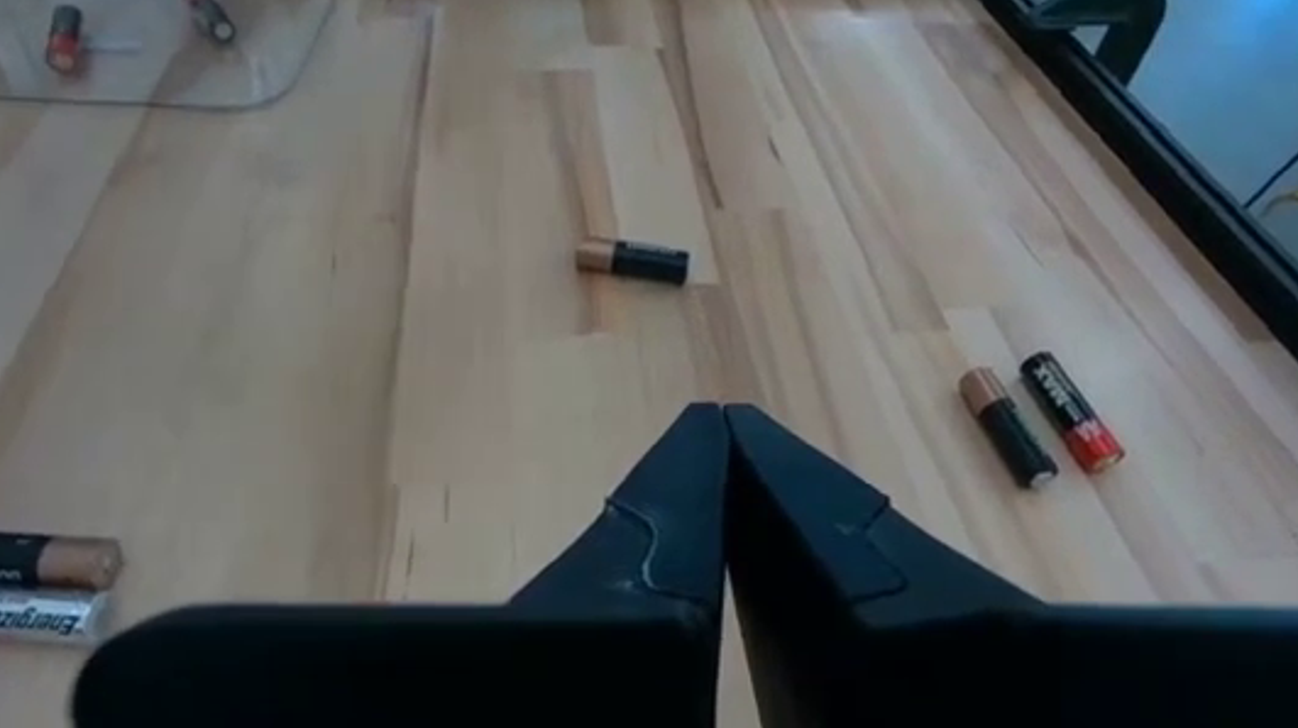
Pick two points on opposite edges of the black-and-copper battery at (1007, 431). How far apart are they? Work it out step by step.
Actual span: about 4.9 cm
Endpoints: (967, 371), (1042, 483)
Span in the image = sqrt((1042 - 967)^2 + (483 - 371)^2) = 135 px
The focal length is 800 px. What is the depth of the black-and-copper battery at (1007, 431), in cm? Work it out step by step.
Depth = focal length * actual span / span in the image = 800 * 4.9 / 135 = 29.0 cm
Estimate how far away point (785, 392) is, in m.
0.310
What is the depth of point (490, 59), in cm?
46.2
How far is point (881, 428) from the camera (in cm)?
30.2
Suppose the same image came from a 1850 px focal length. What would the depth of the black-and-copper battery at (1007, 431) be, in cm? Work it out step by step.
Depth = focal length * actual span / span in the image = 1850 * 4.9 / 135 = 67.1 cm
